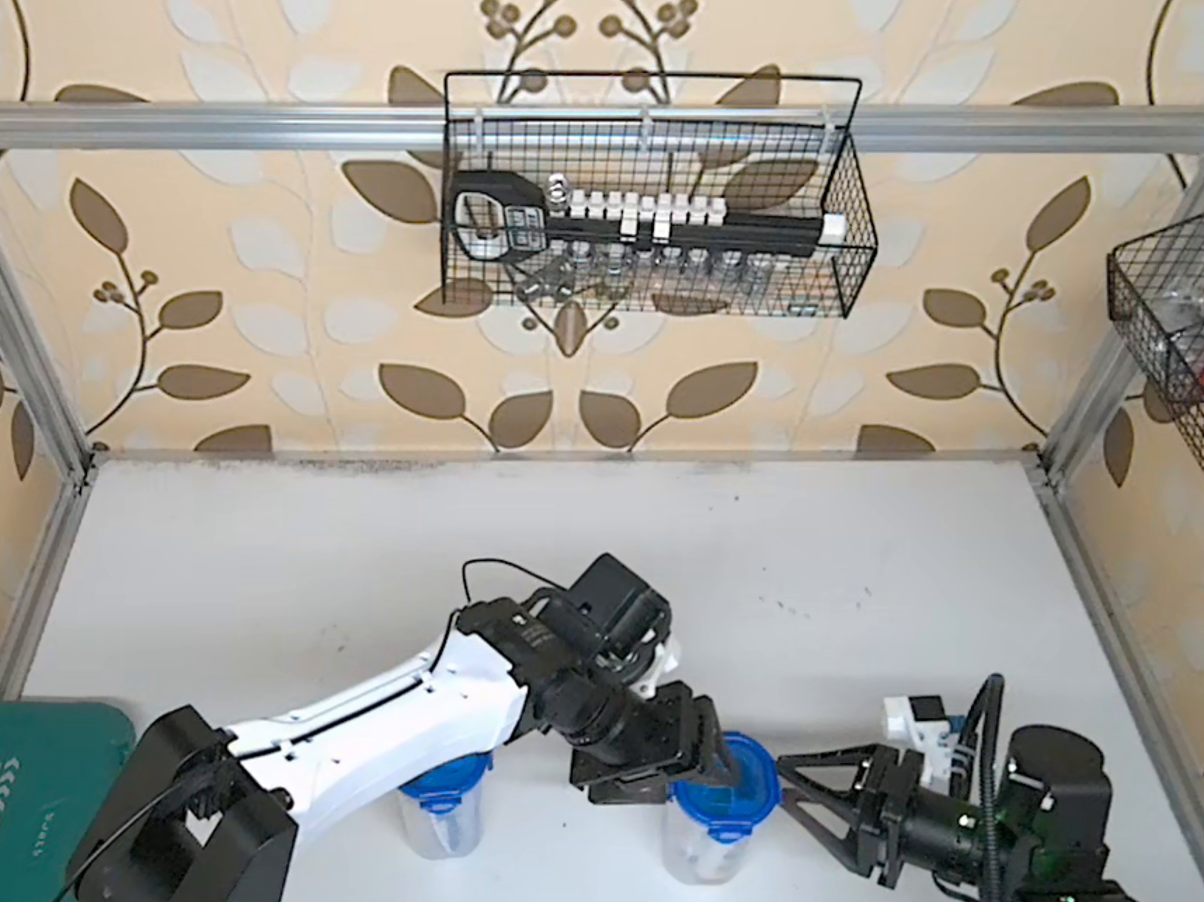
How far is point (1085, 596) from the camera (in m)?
1.119
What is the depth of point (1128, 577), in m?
1.157
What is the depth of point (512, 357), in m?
1.153
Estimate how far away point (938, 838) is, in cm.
73.4
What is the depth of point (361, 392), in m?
1.189
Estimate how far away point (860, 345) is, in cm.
113.6
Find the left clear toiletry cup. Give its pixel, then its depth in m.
(439, 835), 0.876 m
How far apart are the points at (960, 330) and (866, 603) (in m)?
0.316
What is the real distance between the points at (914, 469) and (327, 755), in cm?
94.2
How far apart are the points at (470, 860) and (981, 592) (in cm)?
62.0
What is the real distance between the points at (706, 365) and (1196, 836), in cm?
66.1
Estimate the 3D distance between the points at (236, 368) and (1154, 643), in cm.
104.6
